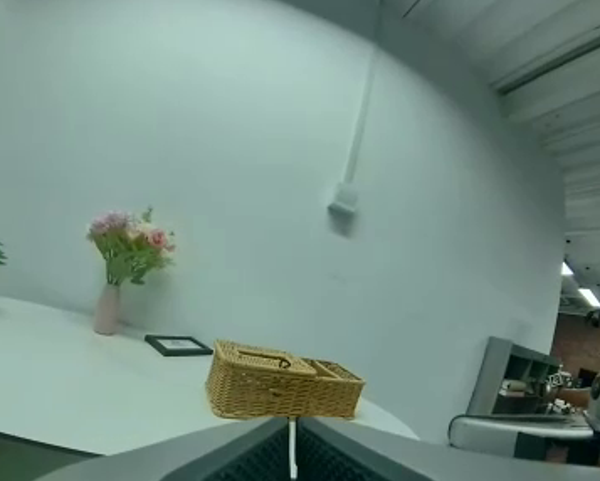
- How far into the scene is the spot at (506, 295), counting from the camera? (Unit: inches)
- It's 48.0 inches away.
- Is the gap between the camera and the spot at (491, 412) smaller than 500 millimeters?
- no
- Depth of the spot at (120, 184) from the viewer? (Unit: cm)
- That's 71.9 centimeters.
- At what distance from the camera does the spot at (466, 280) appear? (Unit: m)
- 1.111 meters or so.
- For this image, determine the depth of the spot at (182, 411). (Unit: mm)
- The spot at (182, 411) sits about 317 millimeters away.
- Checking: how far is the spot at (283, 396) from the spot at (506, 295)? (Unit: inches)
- Close to 58.4 inches.
